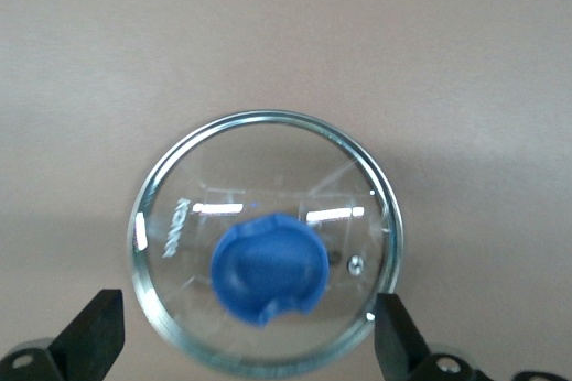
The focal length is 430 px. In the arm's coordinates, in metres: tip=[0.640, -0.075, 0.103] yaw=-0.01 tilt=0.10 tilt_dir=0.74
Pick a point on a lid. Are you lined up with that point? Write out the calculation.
Lid: pixel (267, 233)
Going straight down, the gripper lands at: (249, 273)
Offset right in the picture: about 0.010 m
Offset up in the picture: about 0.020 m
Picture right, in the arm's axes = (cos(yaw), sin(yaw)) = (cos(-0.01), sin(-0.01)) = (1.000, -0.010)
Picture up, in the arm's axes = (-sin(yaw), cos(yaw)) = (0.010, 1.000)
Move = offset right * picture right + offset up * picture up = 0.010 * (1.000, -0.010) + 0.020 * (0.010, 1.000) = (0.010, 0.020) m
New position = tip + move = (0.640, -0.075) + (0.010, 0.020) = (0.650, -0.055) m
Length of the move = sqrt(0.010^2 + 0.020^2) = 0.022 m
Lined up (within 0.02 m)? 0.022 >= 0.02, so no
